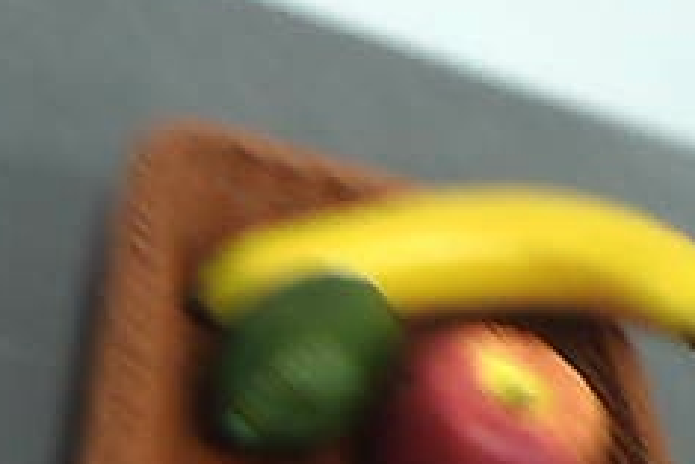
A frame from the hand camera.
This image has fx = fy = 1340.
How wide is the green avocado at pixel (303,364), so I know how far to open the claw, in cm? 5.0 cm
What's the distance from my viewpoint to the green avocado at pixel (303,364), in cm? 42.1 cm
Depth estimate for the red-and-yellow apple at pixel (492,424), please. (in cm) 40.6 cm
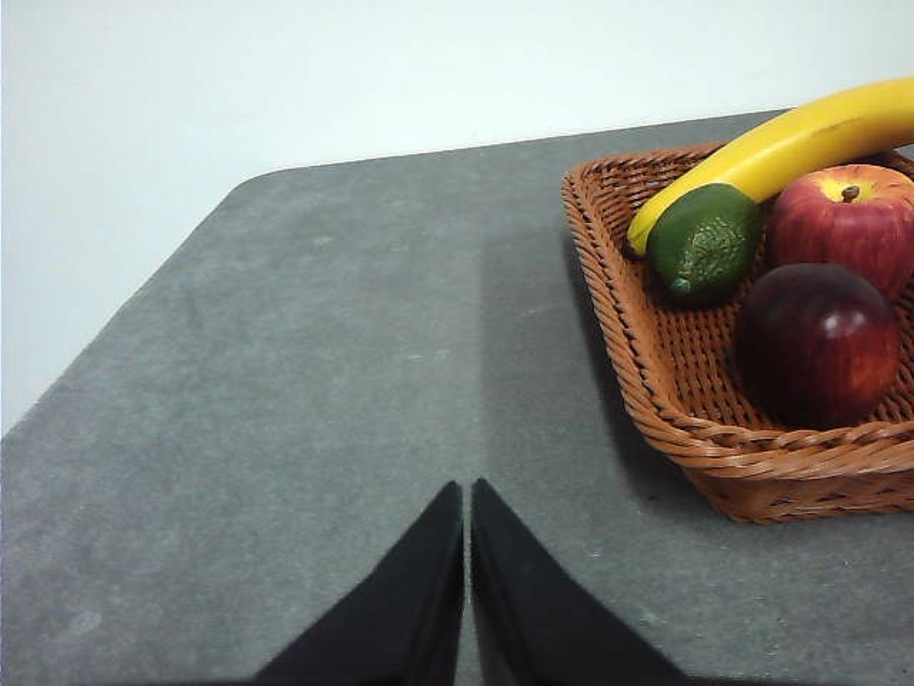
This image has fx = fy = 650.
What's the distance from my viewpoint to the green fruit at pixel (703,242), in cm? 33.5 cm
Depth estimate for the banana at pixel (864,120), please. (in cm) 36.0 cm
